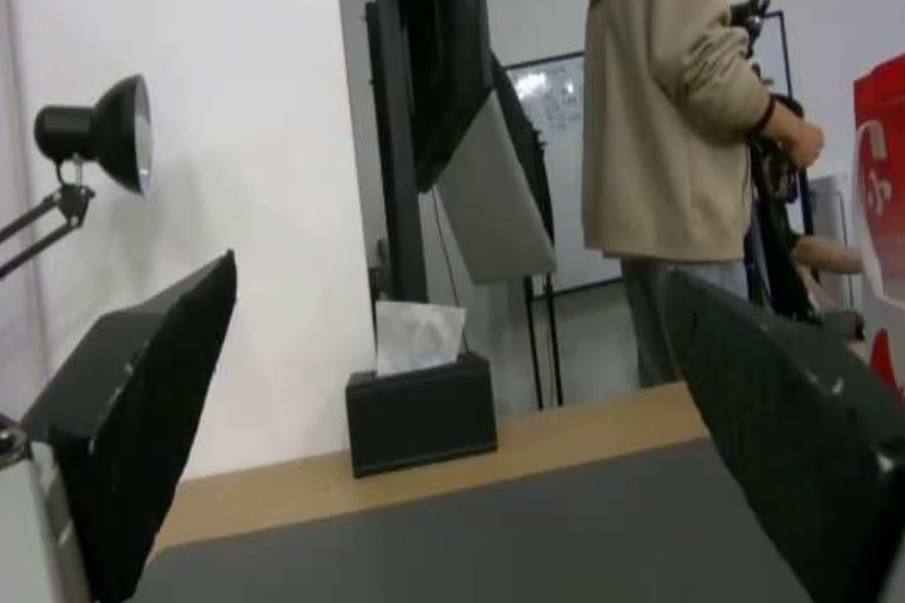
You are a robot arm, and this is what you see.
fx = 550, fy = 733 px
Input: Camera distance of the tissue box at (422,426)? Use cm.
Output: Close to 73.7 centimetres.
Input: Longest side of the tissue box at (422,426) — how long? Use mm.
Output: Looks like 197 millimetres.
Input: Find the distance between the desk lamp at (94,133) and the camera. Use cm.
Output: The depth is 71.6 centimetres.
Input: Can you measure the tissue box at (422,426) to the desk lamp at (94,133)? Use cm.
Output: Straight line: 52.0 centimetres.
